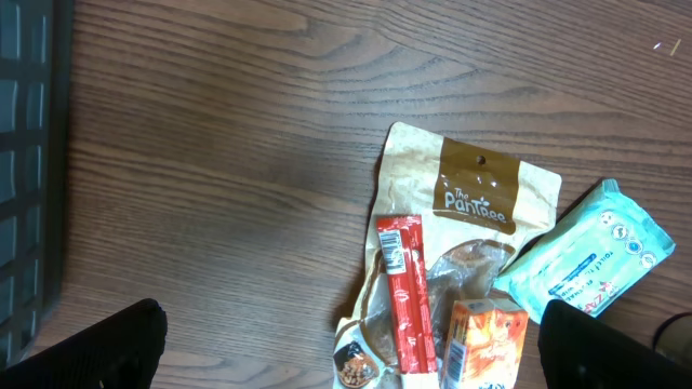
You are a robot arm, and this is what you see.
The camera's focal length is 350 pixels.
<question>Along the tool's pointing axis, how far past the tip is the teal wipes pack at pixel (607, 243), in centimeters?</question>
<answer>17.4 centimeters in the pointing direction.</answer>
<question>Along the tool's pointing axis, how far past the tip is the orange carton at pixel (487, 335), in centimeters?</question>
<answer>10.9 centimeters in the pointing direction.</answer>
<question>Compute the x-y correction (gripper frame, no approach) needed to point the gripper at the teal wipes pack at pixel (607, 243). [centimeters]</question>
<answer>To center the teal wipes pack at pixel (607, 243) on the tool axis, the gripper moves 21.8 centimeters right and 9.3 centimeters down.</answer>
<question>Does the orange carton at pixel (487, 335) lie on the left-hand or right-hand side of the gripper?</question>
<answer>Right.</answer>
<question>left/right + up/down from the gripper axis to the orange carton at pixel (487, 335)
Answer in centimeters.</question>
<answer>The sideways and vertical offset from the gripper's axis to the orange carton at pixel (487, 335) is 10.0 centimeters right and 12.7 centimeters down.</answer>
